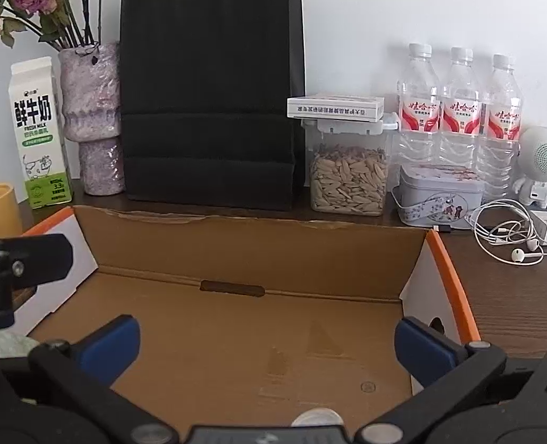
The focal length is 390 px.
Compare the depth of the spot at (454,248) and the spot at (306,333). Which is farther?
The spot at (454,248)
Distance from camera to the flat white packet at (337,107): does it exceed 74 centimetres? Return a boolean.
False
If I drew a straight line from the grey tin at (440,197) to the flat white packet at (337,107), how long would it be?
16.8 centimetres
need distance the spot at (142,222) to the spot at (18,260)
22.9 centimetres
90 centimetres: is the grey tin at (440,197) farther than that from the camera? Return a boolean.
False
